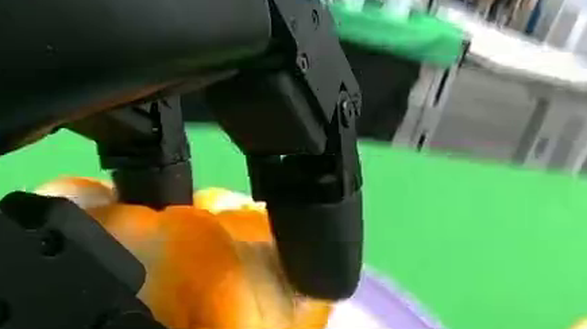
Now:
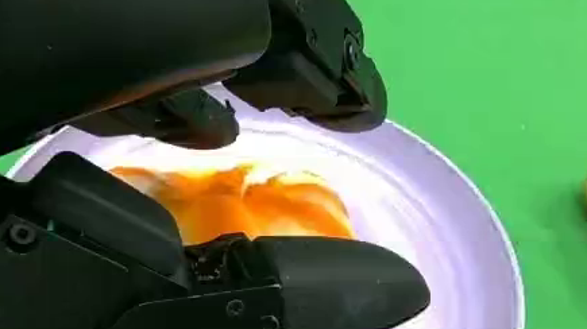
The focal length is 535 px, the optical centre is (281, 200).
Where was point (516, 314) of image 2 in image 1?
out of view
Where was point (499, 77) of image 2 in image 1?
[475, 247]
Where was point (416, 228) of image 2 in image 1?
out of view
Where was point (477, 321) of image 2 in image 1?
out of view
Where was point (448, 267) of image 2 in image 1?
out of view
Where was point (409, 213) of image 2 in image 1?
out of view
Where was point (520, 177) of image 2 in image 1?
out of view
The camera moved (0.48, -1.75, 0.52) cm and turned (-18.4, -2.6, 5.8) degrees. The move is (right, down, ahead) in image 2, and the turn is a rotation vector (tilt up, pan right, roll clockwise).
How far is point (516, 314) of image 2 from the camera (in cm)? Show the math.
Match in image 1: out of view, so can't triangulate
Depth ≈ 18.5 cm
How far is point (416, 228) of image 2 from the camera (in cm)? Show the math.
Match in image 1: out of view, so can't triangulate
Depth ≈ 23.7 cm
